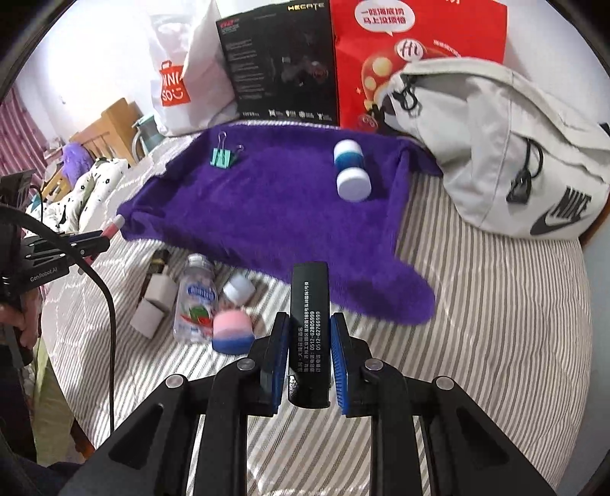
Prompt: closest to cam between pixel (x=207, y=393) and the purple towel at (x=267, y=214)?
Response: The closer one is pixel (x=207, y=393).

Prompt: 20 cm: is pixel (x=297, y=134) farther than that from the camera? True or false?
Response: true

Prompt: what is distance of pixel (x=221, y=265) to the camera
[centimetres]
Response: Pixel (x=221, y=265) sits about 22.9 cm away.

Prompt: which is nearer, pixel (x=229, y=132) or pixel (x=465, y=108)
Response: Pixel (x=465, y=108) is closer to the camera.

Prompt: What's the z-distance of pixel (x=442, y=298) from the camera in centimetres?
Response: Approximately 18.5 cm.

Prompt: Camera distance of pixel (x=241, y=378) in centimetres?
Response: Its depth is about 6.7 cm.

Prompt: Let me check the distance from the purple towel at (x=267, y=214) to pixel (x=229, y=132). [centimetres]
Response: Close to 19.6 cm.

